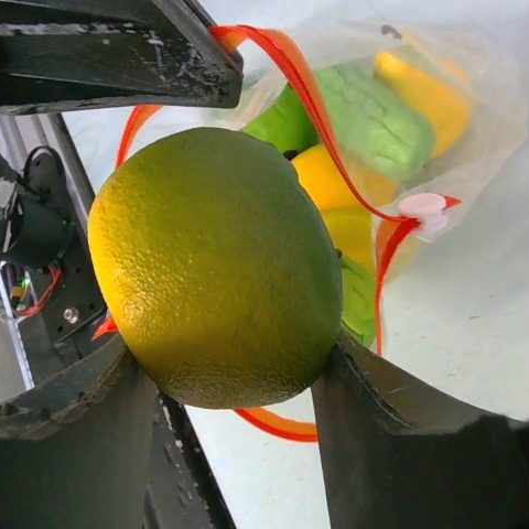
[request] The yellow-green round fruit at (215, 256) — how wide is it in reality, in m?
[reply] Approximately 0.052m
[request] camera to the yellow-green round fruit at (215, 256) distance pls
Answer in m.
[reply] Approximately 0.097m
